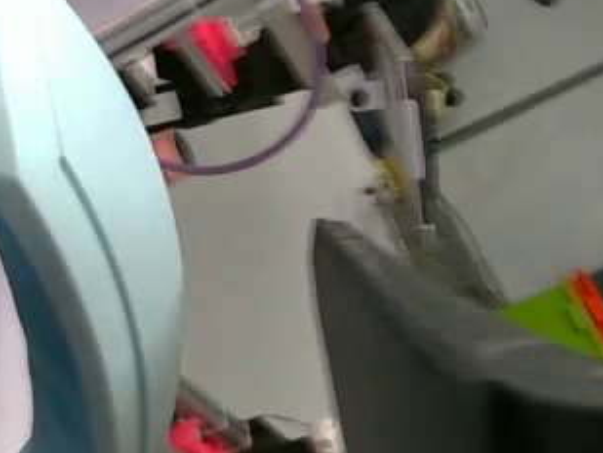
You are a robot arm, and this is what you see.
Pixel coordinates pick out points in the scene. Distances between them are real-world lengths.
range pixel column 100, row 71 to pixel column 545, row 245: 8 feet
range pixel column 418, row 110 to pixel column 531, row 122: 6 feet
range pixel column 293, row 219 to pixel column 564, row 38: 4 feet
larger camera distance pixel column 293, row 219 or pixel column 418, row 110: Pixel column 293, row 219
